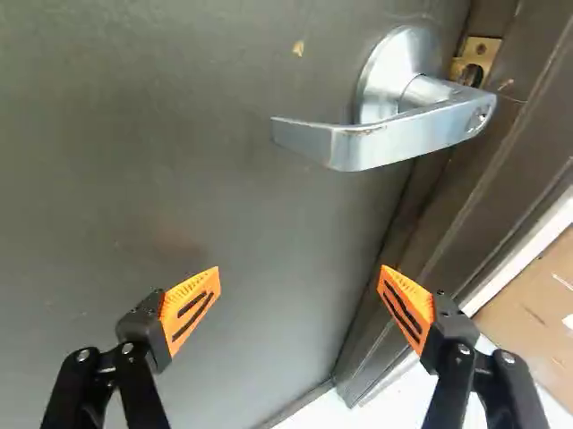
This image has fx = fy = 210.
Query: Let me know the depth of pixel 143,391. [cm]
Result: Around 8.6 cm.
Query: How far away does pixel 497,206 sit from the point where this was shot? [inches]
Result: Around 7.6 in.
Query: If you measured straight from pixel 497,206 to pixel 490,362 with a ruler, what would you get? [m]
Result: 0.155 m
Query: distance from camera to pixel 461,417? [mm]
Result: Maybe 76 mm.
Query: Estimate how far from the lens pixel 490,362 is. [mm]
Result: Roughly 101 mm from the viewpoint.
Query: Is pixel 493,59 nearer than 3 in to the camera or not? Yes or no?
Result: No.
